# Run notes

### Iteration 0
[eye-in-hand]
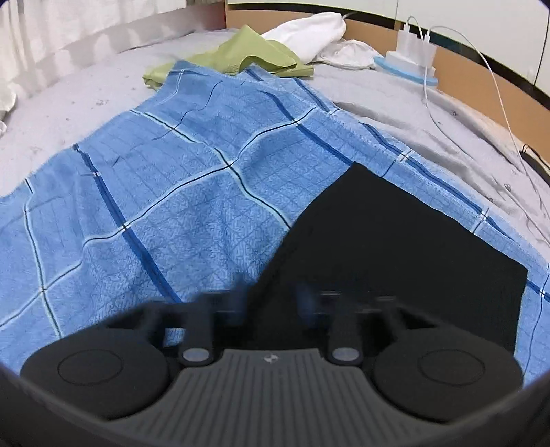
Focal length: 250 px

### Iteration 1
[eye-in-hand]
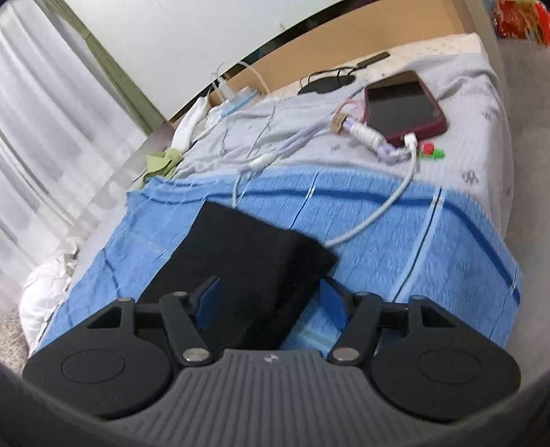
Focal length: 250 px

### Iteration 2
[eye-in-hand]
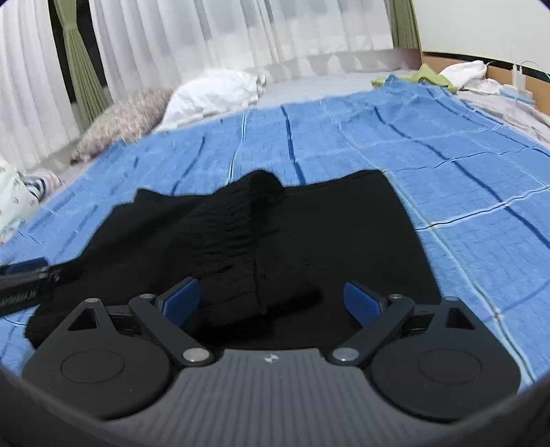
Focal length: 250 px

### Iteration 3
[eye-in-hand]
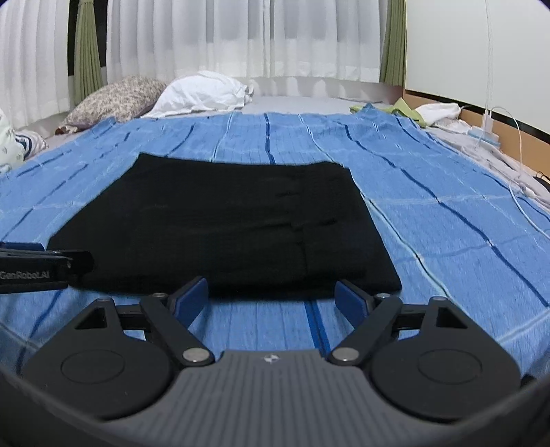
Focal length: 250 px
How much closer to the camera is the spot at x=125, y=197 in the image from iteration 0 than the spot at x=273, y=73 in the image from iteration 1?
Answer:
482 millimeters.
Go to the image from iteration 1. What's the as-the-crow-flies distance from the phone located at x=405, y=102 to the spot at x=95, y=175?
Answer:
Around 1772 millimeters.
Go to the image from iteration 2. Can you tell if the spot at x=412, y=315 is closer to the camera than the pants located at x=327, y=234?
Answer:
Yep.
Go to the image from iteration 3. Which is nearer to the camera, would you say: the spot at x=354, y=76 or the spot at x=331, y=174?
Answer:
The spot at x=331, y=174.
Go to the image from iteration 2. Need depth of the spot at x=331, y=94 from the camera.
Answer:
Around 866 millimeters.
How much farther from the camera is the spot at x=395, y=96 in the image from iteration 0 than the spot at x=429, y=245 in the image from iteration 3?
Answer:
163 millimeters.
